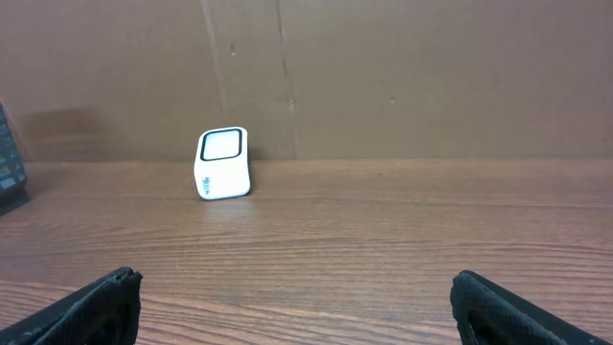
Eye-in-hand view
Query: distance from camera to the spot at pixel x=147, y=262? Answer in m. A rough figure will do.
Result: 0.40
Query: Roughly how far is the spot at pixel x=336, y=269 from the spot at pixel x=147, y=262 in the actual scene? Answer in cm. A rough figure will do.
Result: 24
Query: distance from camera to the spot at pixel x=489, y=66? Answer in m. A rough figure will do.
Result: 0.51
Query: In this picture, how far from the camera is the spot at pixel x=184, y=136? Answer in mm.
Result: 696
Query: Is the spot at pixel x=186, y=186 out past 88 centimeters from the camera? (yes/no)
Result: no
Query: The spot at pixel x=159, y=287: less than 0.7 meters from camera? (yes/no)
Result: yes
